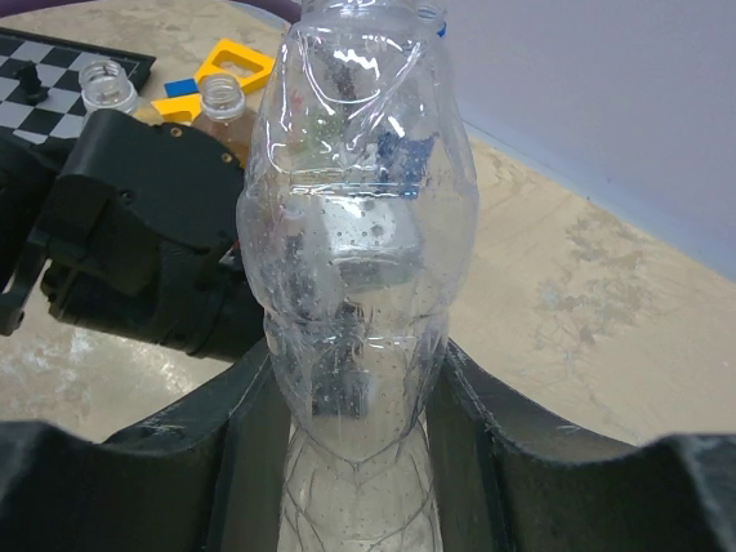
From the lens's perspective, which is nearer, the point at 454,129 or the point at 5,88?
the point at 454,129

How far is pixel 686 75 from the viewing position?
471 mm

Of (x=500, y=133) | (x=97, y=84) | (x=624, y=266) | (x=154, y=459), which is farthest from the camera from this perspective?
(x=500, y=133)

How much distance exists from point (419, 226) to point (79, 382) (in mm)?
416

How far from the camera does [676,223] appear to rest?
56.4cm

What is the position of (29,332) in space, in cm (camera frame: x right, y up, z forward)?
(-29.2, -4.8, 43.0)

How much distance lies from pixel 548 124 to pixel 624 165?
3.78 inches

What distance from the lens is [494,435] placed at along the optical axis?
2.85 inches

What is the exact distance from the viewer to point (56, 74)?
0.578m

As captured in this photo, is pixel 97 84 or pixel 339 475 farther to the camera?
pixel 97 84

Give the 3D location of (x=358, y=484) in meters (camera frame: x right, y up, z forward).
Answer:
(-0.002, -0.040, 0.097)

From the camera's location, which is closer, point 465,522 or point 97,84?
point 465,522

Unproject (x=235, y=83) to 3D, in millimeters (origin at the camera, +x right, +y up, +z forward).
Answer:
(-94, 137, 358)

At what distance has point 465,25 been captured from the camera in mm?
568

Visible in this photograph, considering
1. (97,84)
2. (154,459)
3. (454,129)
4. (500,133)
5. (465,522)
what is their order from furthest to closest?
1. (500,133)
2. (97,84)
3. (454,129)
4. (465,522)
5. (154,459)

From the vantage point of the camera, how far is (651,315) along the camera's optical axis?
50.2cm

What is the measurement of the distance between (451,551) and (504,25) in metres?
0.568

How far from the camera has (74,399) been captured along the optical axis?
15.88 inches

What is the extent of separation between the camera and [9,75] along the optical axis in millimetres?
569

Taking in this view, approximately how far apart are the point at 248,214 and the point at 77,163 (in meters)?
0.108

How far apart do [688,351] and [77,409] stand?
0.547 meters

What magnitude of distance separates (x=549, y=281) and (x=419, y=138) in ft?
1.492

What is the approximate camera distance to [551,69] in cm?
54.3
